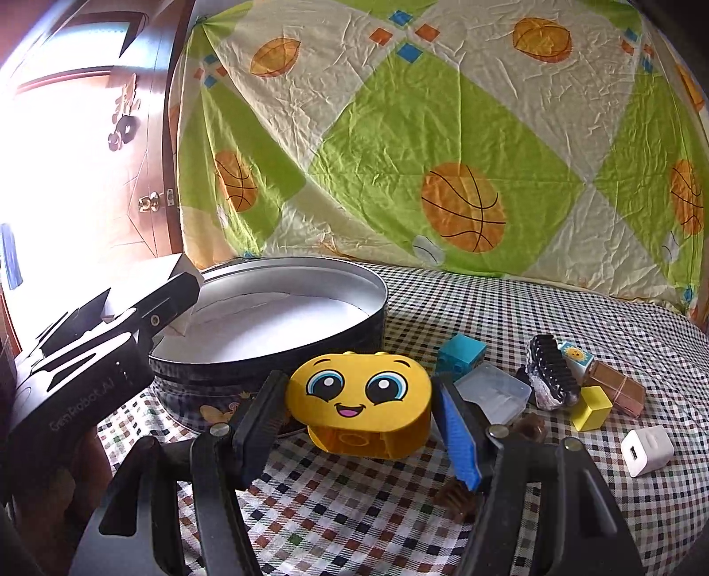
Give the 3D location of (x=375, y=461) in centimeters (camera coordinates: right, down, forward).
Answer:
(1.1, 10.1, 15.5)

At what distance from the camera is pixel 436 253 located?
0.50 metres

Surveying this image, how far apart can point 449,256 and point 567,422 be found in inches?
14.93

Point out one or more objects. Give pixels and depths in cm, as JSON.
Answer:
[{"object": "yellow smiling-face block", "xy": [359, 398], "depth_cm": 10.3}, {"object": "checked tablecloth", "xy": [554, 319], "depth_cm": 31.9}]

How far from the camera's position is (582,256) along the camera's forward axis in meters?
0.37

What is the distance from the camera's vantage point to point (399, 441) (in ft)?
0.32

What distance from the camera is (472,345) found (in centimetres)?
22.3

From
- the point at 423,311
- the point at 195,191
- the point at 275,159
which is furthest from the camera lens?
the point at 195,191

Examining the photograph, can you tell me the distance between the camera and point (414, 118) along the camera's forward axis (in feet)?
1.27

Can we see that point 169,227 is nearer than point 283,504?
No

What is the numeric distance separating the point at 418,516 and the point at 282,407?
0.331 feet

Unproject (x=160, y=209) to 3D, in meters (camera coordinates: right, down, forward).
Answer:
(-0.620, -0.299, 0.651)

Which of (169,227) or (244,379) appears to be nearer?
(244,379)

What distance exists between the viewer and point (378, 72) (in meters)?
0.36

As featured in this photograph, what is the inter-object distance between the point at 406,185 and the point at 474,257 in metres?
0.18

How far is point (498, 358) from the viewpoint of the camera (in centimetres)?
25.2

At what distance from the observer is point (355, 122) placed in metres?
0.42

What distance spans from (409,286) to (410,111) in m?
0.31
